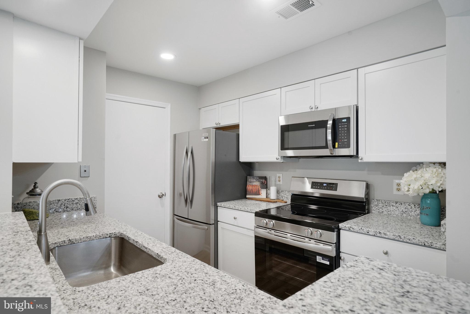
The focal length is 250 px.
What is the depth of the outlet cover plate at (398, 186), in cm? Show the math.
Edges: (398, 179), (398, 194)
True span ≈ 12.3 cm
Span in pixels = 194 - 179 = 15 px
Distance from the camera = focal length × true span / span in pixels = 250 × 12.3 / 15 = 205.0 cm
